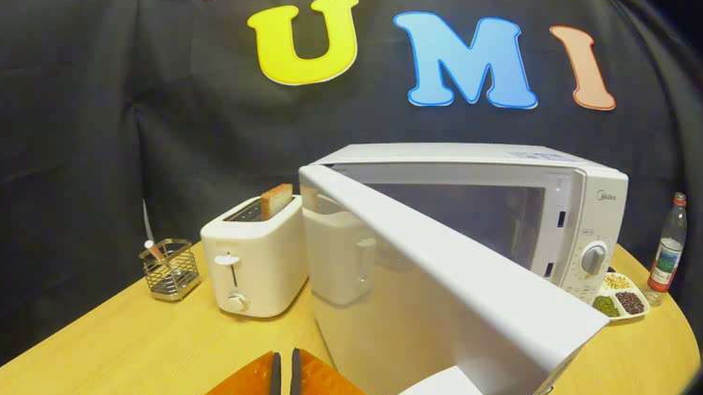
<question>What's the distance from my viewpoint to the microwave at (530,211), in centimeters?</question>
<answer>That's 37.3 cm.</answer>
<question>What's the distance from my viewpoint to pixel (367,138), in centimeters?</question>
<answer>That's 76.5 cm.</answer>
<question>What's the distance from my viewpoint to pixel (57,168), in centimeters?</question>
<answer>That's 54.1 cm.</answer>
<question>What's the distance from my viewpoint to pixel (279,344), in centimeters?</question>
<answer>That's 35.9 cm.</answer>
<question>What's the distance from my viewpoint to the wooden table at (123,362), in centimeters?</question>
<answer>That's 29.1 cm.</answer>
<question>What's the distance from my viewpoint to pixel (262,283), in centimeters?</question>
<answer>That's 40.4 cm.</answer>
